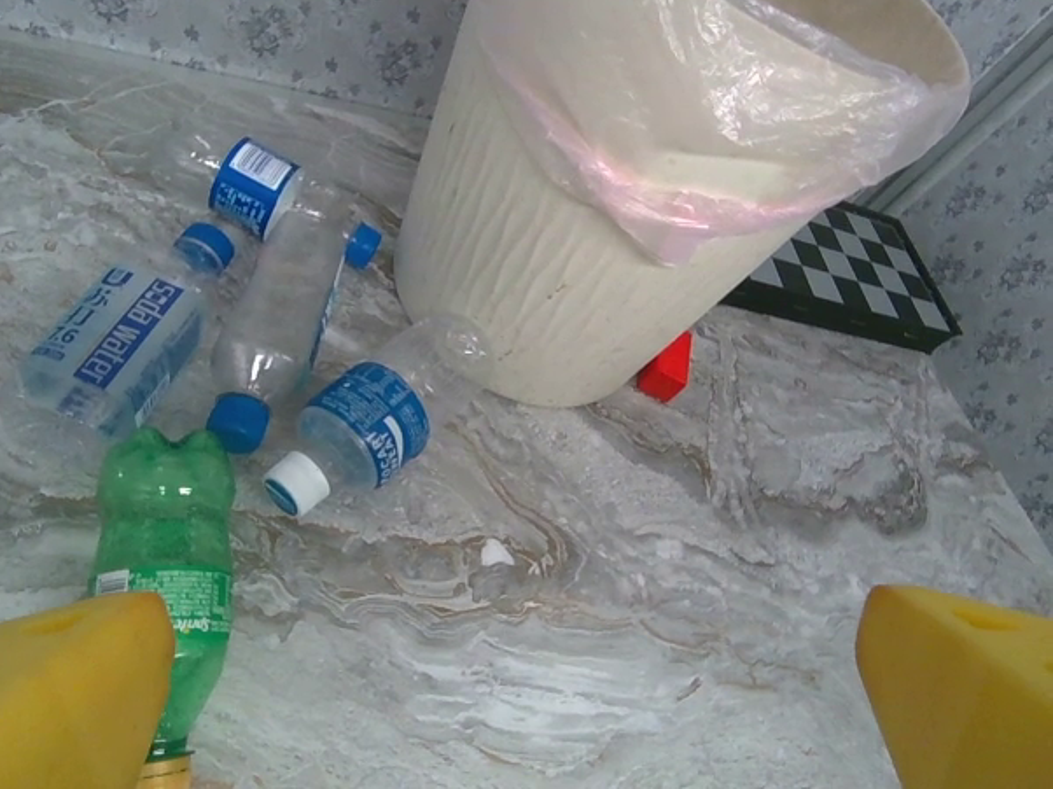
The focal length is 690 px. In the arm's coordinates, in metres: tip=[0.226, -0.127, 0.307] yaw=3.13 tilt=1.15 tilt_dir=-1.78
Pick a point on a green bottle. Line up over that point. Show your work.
Green bottle: at (161, 551)
Spot straight below the gripper: below the picture
Offset right in the picture ≈ -0.066 m
Offset up in the picture ≈ 0.091 m
Picture right, in the arm's axes = (cos(yaw), sin(yaw)) = (cos(3.13), sin(3.13)) = (-1.000, 0.012)
Picture up, in the arm's axes = (-sin(yaw), cos(yaw)) = (-0.012, -1.000)
Move = offset right × picture right + offset up × picture up = -0.066 × (-1.000, 0.012) + 0.091 × (-0.012, -1.000) = (0.065, -0.092) m
Target = tip + move = (0.226, -0.127) + (0.065, -0.092) = (0.291, -0.219) m
Distance to move = √(0.065² + (-0.092)²) = 0.113 m
Already lined up (within 0.02 m)? 0.113 ≥ 0.02, so no
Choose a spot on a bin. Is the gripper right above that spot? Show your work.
Bin: at (511, 247)
Spot straight below the gripper: below the picture
Offset right in the picture ≈ 0.069 m
Offset up in the picture ≈ 0.268 m
Picture right, in the arm's axes = (cos(yaw), sin(yaw)) = (cos(3.13), sin(3.13)) = (-1.000, 0.012)
Picture up, in the arm's axes = (-sin(yaw), cos(yaw)) = (-0.012, -1.000)
Move = offset right × picture right + offset up × picture up = 0.069 × (-1.000, 0.012) + 0.268 × (-0.012, -1.000) = (-0.072, -0.267) m
Target = tip + move = (0.226, -0.127) + (-0.072, -0.267) = (0.154, -0.394) m
Distance to move = √((-0.072)² + (-0.267)²) = 0.277 m
Lined up (within 0.02 m)? 0.277 ≥ 0.02, so no
